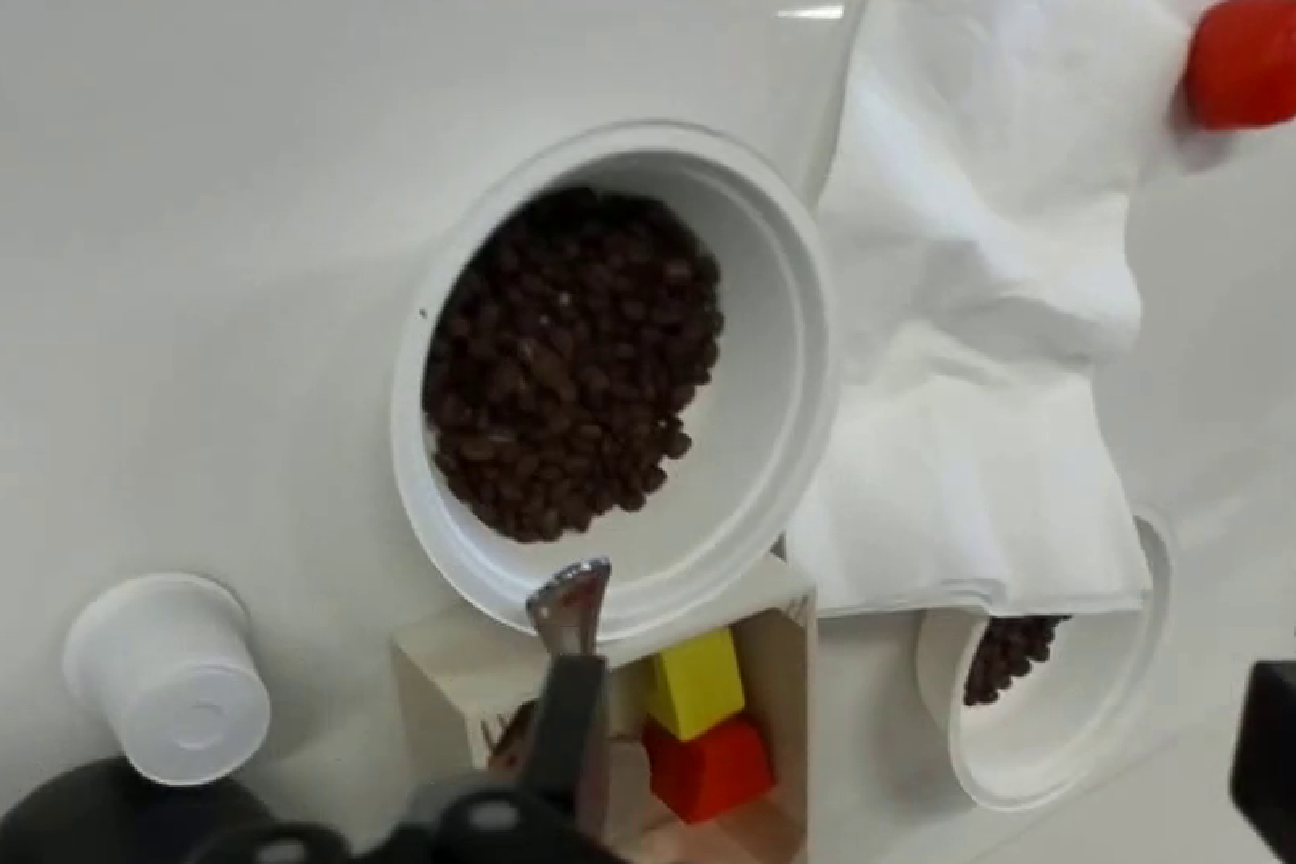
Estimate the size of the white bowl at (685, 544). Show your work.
Real span: about 15.0 cm
Edge pixels: (613, 127), (613, 637)
Span in pixels = 637 - 127 = 510 px
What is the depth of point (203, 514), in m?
0.34
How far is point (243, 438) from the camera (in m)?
0.34
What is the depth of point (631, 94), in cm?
36.6
